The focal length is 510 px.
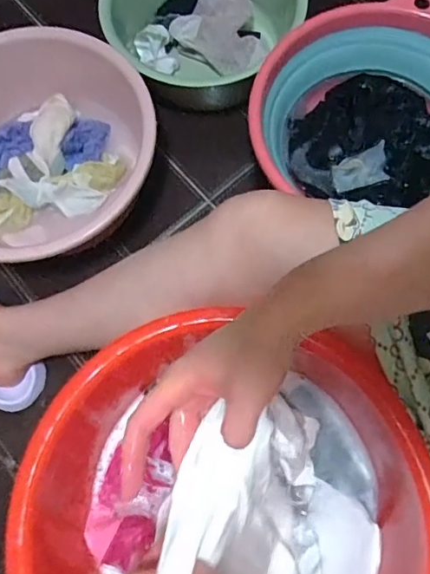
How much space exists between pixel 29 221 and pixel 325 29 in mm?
533

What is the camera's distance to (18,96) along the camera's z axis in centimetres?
82.0

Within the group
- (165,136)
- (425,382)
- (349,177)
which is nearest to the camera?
(425,382)

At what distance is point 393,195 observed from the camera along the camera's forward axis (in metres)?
0.749

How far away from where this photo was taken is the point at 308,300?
33.1 centimetres

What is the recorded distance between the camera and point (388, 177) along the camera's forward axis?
75.4cm

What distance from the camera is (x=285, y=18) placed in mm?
869

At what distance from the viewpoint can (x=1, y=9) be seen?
3.130ft

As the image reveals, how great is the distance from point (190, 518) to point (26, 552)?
166mm

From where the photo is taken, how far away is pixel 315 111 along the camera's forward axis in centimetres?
79.2

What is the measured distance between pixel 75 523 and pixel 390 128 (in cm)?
67.6

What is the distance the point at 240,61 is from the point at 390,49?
0.803 feet

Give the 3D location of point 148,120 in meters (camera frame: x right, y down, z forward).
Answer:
(-0.089, -0.226, 0.684)

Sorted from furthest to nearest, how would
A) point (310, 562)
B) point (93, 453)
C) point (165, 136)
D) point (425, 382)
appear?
point (165, 136) → point (93, 453) → point (310, 562) → point (425, 382)

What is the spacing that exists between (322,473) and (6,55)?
0.717 m

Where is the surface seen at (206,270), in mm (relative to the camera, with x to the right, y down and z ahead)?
(-7, -17, 493)

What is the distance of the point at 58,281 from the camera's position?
0.812 m

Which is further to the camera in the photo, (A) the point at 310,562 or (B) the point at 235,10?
(B) the point at 235,10

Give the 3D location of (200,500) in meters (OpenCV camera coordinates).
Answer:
(-0.009, 0.140, 0.349)

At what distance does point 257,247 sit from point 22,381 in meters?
0.449

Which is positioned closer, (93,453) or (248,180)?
(93,453)

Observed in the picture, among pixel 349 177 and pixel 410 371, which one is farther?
pixel 349 177

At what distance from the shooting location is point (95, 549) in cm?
52.8
